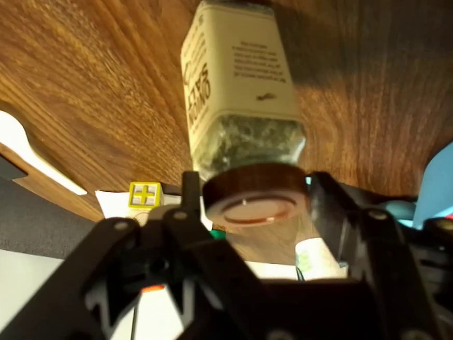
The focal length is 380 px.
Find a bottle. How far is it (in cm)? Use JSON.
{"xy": [246, 130], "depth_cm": 15.4}
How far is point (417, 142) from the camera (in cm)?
29.4
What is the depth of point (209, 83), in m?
0.166
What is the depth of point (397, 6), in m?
0.198
